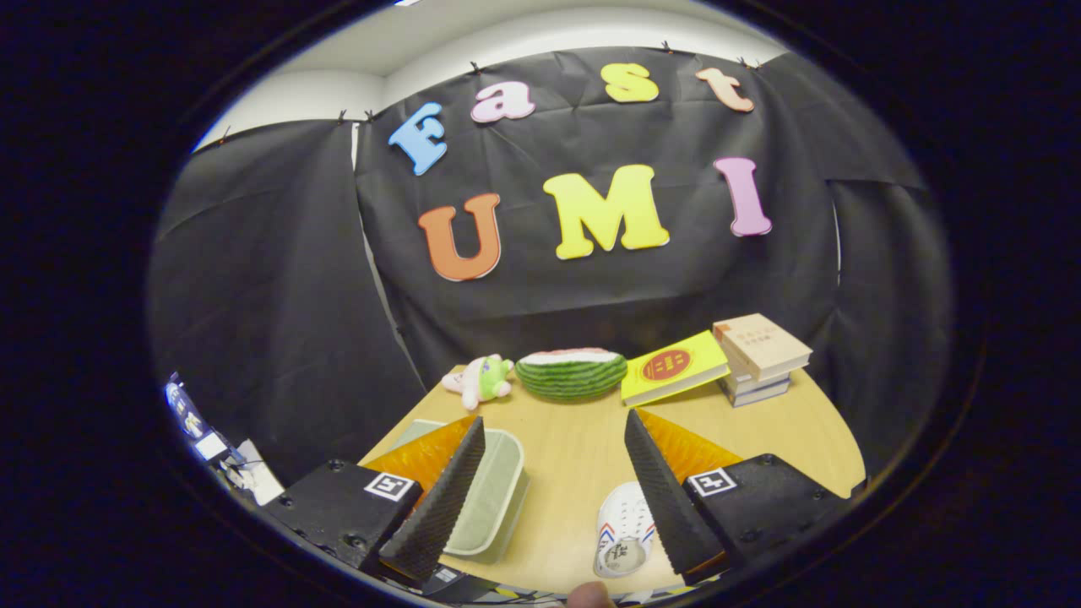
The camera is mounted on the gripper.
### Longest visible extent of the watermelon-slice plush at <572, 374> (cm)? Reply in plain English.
In the real world, the longest dimension of the watermelon-slice plush at <572, 374> is about 28 centimeters.

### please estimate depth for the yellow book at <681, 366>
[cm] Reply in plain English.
Along the camera's viewing axis, the yellow book at <681, 366> is 62 centimeters out.

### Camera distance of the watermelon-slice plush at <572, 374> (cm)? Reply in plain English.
From the viewpoint of this photo, the watermelon-slice plush at <572, 374> is 66 centimeters away.

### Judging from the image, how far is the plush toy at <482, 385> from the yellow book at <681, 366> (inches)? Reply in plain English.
The distance separating the plush toy at <482, 385> and the yellow book at <681, 366> is roughly 21 inches.

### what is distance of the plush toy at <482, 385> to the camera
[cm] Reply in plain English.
The plush toy at <482, 385> lies at roughly 74 centimeters from the camera.

